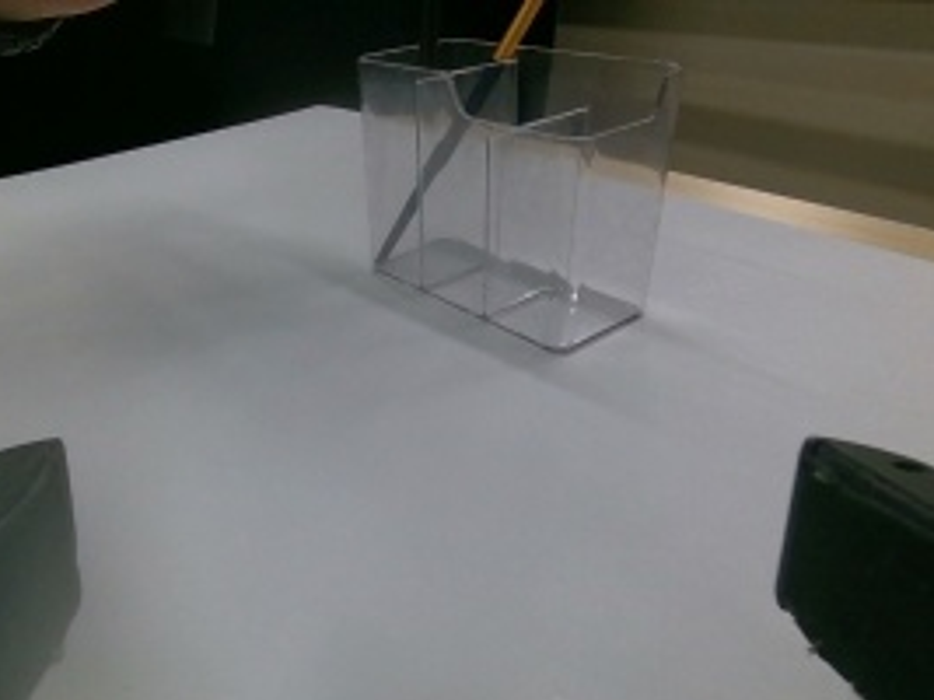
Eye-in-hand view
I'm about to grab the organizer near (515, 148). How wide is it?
13.0 cm.
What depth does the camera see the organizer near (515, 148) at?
28.0 cm.
